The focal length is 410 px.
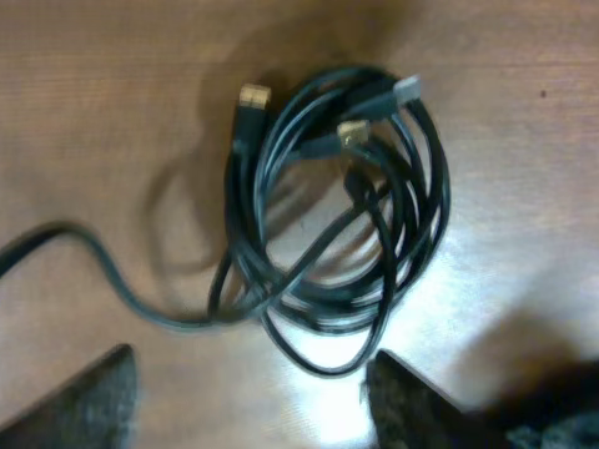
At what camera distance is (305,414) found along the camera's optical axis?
0.251 m

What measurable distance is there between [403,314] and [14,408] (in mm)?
222

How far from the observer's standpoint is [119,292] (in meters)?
0.190

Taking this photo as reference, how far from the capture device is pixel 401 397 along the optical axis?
0.080m

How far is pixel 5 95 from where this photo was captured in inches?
6.11

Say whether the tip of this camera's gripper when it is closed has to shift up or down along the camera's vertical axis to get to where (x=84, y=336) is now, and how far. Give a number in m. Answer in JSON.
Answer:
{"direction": "down", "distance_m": 0.021}

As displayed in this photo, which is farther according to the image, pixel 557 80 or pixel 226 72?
pixel 557 80

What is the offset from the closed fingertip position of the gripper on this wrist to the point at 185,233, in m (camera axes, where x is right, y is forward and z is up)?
(-0.047, 0.103, 0.029)

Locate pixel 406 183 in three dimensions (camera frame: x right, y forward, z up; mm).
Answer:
(53, 211, 21)

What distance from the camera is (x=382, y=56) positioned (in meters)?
0.220

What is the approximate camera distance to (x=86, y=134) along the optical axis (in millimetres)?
170

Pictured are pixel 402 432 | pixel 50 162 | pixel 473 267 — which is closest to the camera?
pixel 402 432

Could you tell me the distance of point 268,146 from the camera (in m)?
0.179

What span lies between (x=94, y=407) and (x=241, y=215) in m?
0.127

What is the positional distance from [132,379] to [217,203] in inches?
4.85

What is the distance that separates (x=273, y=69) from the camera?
0.198 meters

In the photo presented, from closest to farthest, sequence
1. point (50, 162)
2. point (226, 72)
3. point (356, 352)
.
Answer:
point (50, 162) → point (226, 72) → point (356, 352)

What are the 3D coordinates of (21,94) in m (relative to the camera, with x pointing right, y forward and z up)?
(-0.115, 0.157, 0.054)

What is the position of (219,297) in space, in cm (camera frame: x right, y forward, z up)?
(-4.3, 21.2, -3.9)

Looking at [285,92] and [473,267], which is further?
[473,267]

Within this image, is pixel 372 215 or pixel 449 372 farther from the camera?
pixel 449 372

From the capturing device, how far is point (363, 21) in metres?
0.212

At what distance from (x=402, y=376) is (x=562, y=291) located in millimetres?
300

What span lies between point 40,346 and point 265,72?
170 millimetres

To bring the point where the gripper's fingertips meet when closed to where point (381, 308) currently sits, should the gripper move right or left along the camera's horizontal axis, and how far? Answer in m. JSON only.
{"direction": "right", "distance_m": 0.047}

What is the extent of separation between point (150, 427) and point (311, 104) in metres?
0.187

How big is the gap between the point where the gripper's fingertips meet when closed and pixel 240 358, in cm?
13.9
